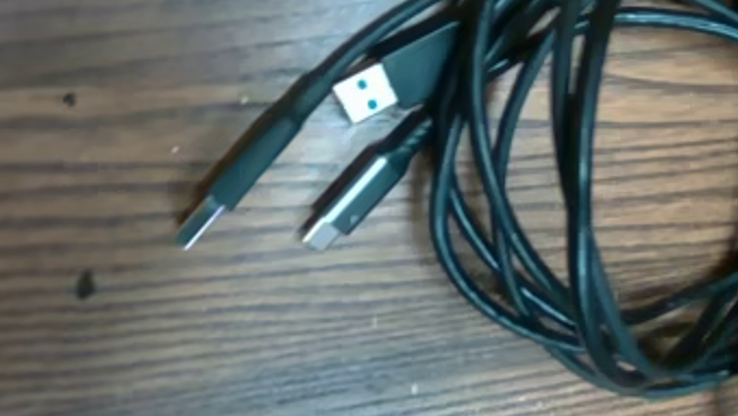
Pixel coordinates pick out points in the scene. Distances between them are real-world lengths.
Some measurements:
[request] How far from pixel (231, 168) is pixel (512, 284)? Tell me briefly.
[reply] 76 millimeters or so.
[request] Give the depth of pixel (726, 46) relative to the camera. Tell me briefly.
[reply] Somewhere near 194 millimeters.
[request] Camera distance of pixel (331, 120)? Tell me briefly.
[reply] 179 millimeters or so.
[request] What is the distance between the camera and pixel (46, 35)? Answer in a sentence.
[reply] The camera is 166 millimeters from pixel (46, 35).
